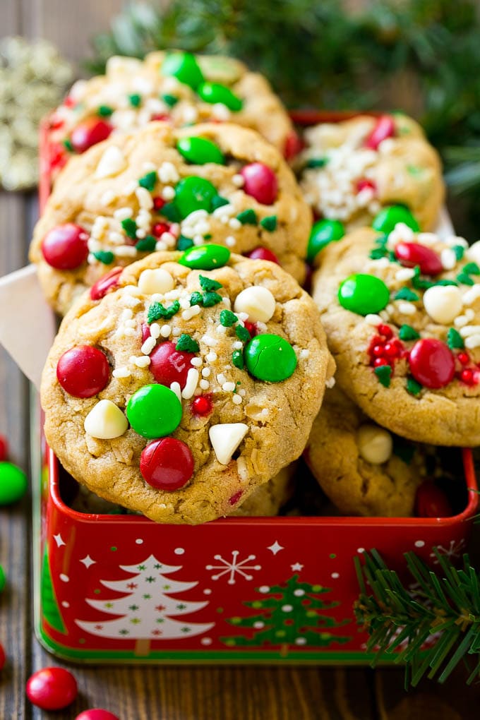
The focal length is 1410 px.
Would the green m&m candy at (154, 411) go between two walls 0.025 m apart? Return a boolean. true
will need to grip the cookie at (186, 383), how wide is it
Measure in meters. 0.073 m
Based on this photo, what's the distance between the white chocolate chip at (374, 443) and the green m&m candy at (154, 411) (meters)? 0.066 m
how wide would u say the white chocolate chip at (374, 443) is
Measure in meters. 0.010 m
